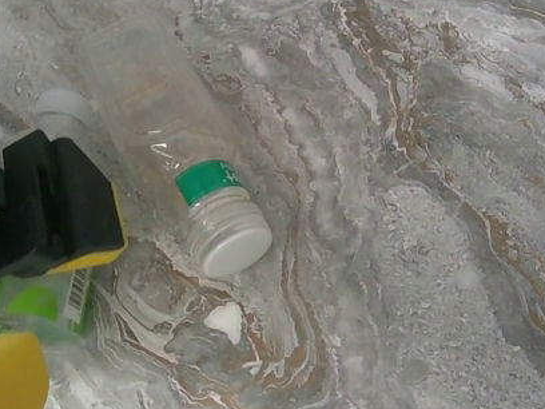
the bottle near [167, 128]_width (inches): 3
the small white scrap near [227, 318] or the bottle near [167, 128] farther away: bottle
